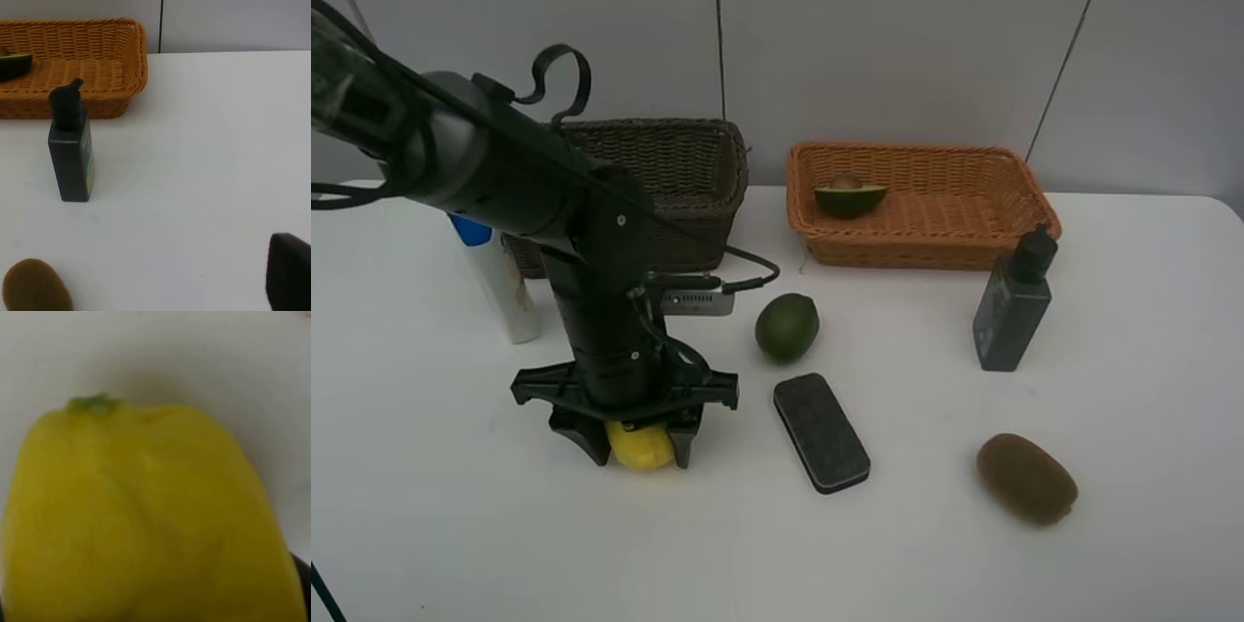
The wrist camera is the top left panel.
1. I need to point straight at the kiwi at 37,284. How much left/right, how much up/down?
Options: 7 cm to the left; 17 cm down | 7 cm to the right; 17 cm up | 7 cm to the left; 17 cm up | 7 cm to the right; 17 cm down
7 cm to the left; 17 cm down
2. Advance the TCP 8 cm along its approach direction: would it remain short of the kiwi at 37,284?
Options: Yes | No
Yes
